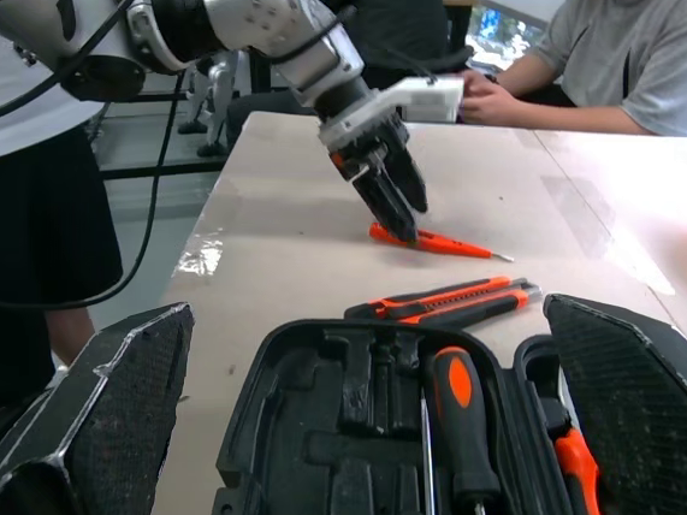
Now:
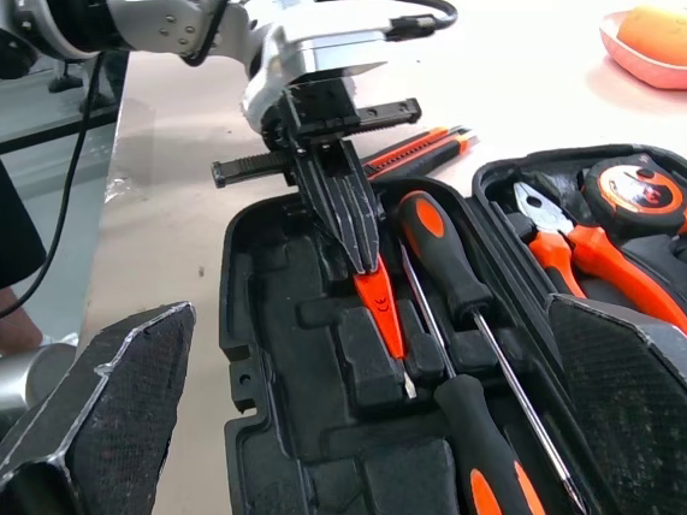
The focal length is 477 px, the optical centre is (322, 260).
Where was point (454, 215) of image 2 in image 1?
[487, 385]
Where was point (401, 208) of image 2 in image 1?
[435, 362]
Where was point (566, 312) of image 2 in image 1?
on the gripper
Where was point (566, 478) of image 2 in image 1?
out of view
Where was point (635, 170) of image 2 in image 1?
out of view
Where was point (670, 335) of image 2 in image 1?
on the gripper
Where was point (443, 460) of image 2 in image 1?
out of view
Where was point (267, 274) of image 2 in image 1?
[288, 395]
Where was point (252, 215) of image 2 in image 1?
[290, 332]
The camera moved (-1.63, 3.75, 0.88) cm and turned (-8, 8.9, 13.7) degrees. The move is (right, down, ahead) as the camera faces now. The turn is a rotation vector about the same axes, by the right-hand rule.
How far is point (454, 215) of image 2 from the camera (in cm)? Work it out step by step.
Match in image 1: (487, 385)
Lens distortion: small
With the camera's turn undone = (487, 385) rotated by (8, -8.9, -13.7) degrees = (421, 282)
Disparity in y = 282 − 215 = 67 px
Pixels from centre = 282 − 260 = 22 px
Depth = (focal length × move down − pixels from centre × move ahead) ÷ disparity = (477 × 3.75 − 22 × 0.88) ÷ 67 = (1788.75 − 19.36) ÷ 67 = 1769.39 ÷ 67 = 26.4 cm
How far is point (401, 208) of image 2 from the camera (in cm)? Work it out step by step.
Match in image 1: (435, 362)
Lens distortion: small
With the camera's turn undone = (435, 362) rotated by (8, -8.9, -13.7) degrees = (370, 273)
Disparity in y = 273 − 208 = 65 px
Pixels from centre = 273 − 260 = 13 px
Depth = (focal length × move down − pixels from centre × move ahead) ÷ disparity = (477 × 3.75 − 13 × 0.88) ÷ 65 = (1788.75 − 11.44) ÷ 65 = 1777.31 ÷ 65 = 27.3 cm
